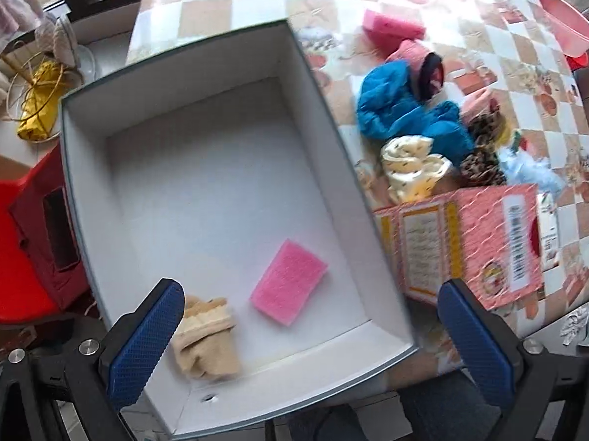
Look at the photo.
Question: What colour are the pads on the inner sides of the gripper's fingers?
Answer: Blue

Question: Please check if the pink sponge @ 289,288's width goes beyond 3.1 centimetres. Yes or no?
Answer: Yes.

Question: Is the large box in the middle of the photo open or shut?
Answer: Open

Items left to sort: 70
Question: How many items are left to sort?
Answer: 70 items

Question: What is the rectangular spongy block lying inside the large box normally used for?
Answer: Cleaning or scrubbing

